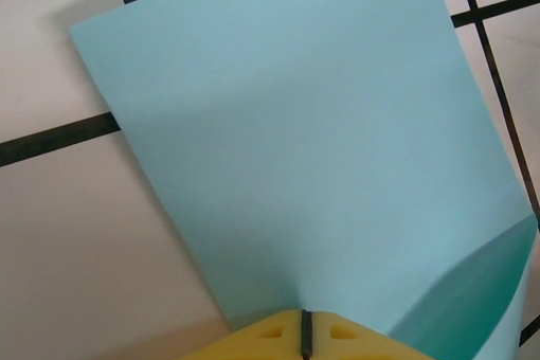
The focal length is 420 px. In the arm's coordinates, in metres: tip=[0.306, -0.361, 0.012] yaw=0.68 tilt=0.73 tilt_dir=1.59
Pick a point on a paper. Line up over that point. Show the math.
Paper: pixel (292, 95)
Spot straight below the gripper: (297, 328)
Offset right in the picture ≈ -0.002 m
Offset up in the picture ≈ 0.055 m
Picture right, in the arm's axes = (cos(yaw), sin(yaw)) = (cos(0.68), sin(0.68)) = (0.778, 0.629)
Picture up, in the arm's axes = (-sin(yaw), cos(yaw)) = (-0.629, 0.778)
Move = offset right * picture right + offset up * picture up = -0.002 * (0.778, 0.629) + 0.055 * (-0.629, 0.778) = (-0.036, 0.042) m
New position = tip + move = (0.306, -0.361) + (-0.036, 0.042) = (0.270, -0.319) m
Distance to move = sqrt((-0.036)^2 + 0.042^2) = 0.055 m
Lined up before the move (within 0.02 m)? 0.055 >= 0.02, so no
